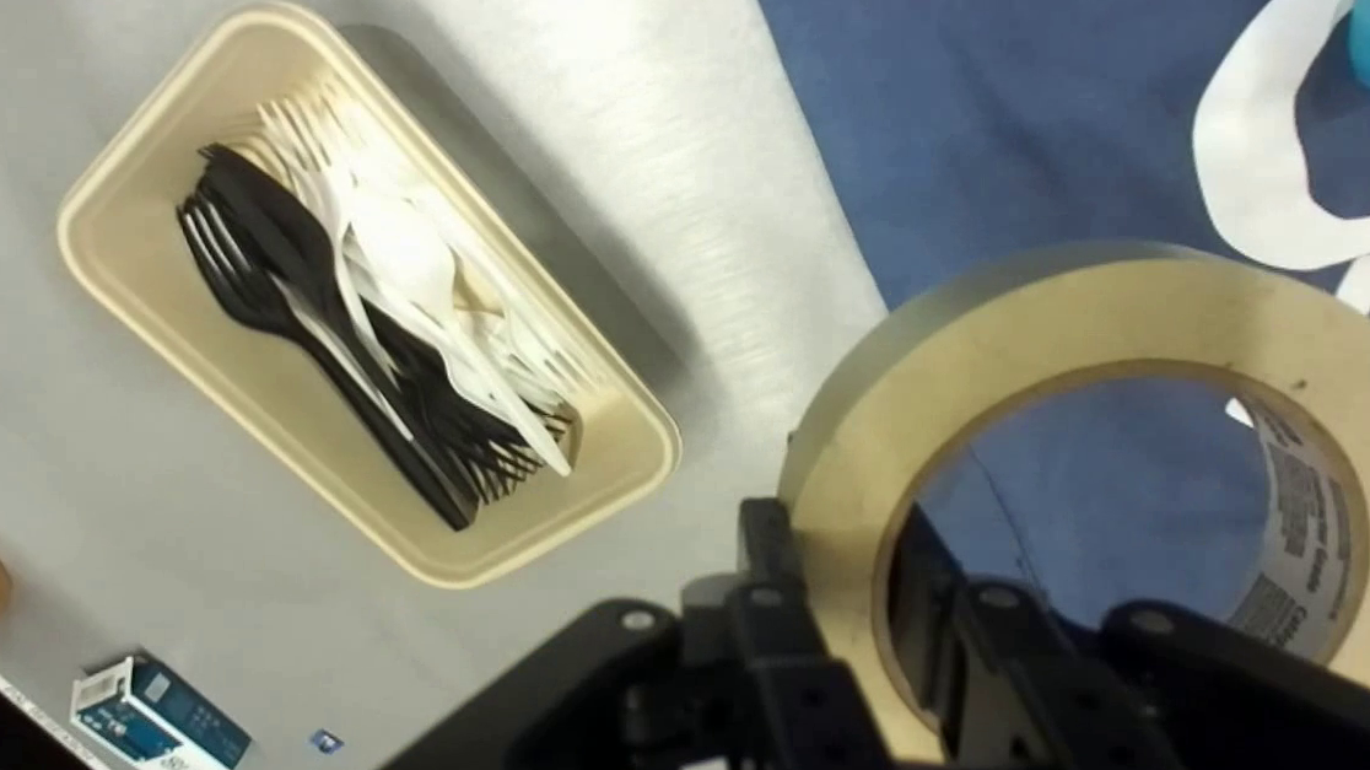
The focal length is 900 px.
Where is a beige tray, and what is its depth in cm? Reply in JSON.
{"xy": [270, 47], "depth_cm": 28.5}
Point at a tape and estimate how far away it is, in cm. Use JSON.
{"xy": [1083, 315], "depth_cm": 14.4}
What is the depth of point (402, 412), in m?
0.385
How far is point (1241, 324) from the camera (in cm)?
14.1
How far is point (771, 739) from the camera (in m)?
0.092
